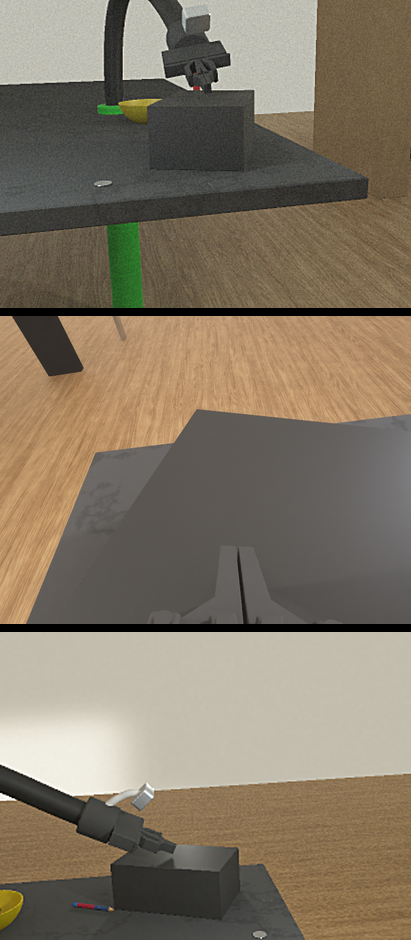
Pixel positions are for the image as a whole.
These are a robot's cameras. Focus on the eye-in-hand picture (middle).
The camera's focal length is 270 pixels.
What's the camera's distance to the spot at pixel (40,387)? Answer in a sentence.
The camera sees the spot at pixel (40,387) at a depth of 206.7 cm.
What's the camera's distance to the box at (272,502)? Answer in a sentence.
The camera sees the box at (272,502) at a depth of 13.2 cm.
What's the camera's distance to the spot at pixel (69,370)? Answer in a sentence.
The camera sees the spot at pixel (69,370) at a depth of 214.6 cm.
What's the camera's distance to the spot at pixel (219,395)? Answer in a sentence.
The camera sees the spot at pixel (219,395) at a depth of 159.8 cm.
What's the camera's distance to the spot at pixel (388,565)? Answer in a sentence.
The camera sees the spot at pixel (388,565) at a depth of 10.4 cm.
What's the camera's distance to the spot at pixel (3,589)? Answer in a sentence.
The camera sees the spot at pixel (3,589) at a depth of 94.5 cm.
